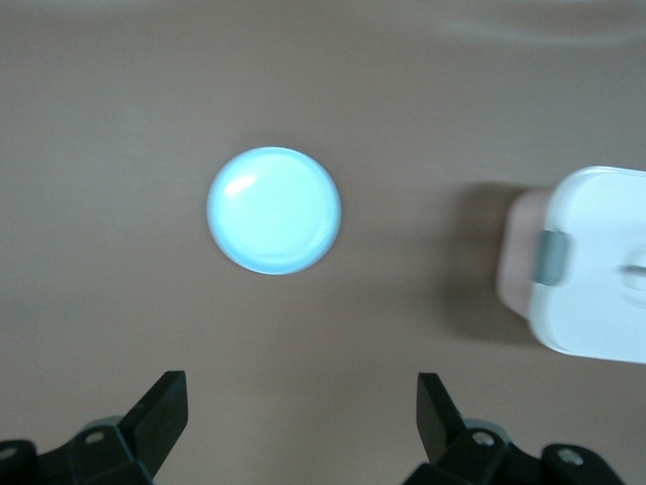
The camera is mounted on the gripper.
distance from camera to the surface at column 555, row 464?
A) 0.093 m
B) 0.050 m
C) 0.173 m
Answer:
A)
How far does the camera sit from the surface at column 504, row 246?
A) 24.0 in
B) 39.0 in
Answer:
A)
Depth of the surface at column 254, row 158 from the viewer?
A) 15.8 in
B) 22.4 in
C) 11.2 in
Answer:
B)
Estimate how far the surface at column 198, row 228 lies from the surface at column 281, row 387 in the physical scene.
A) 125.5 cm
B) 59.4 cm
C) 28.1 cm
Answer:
C)
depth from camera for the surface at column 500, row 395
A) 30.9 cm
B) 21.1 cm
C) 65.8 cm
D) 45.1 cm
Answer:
C)
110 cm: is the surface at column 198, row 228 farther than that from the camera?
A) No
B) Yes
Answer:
A)
